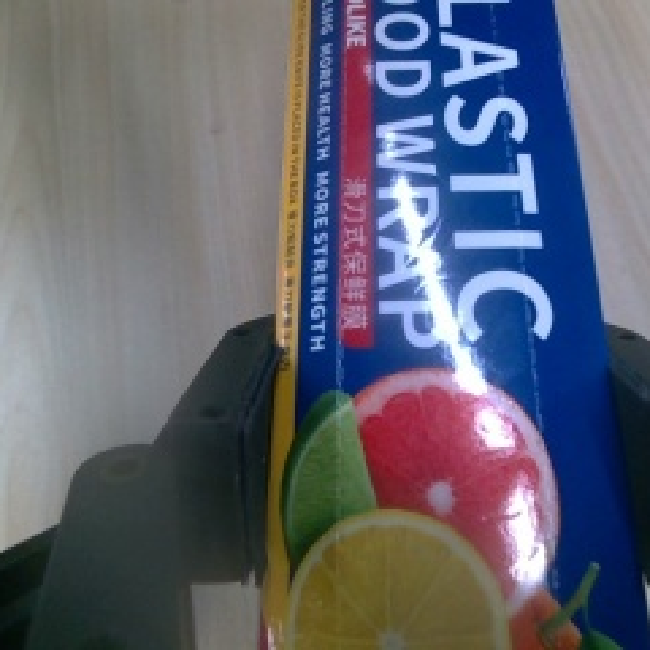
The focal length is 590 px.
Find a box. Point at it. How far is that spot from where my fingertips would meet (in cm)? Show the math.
Where the fingertips would meet: pixel (422, 358), depth ≈ 11.2 cm
Box: pixel (450, 529), depth ≈ 7.0 cm
Forward = object depth - fingertip depth = 7.0 - 11.2 = -4.2 cm
Right of the fingertips ≈ 0.0 cm
Down from the fingertips ≈ 1.8 cm
Straight-line distance = sqrt(forward^2 + right^2 + down^2) = sqrt((-4.2)^2 + 0.0^2 + 1.8^2) = 4.6 cm
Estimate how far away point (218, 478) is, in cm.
6.9
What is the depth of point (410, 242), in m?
0.083
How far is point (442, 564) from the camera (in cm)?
6.7
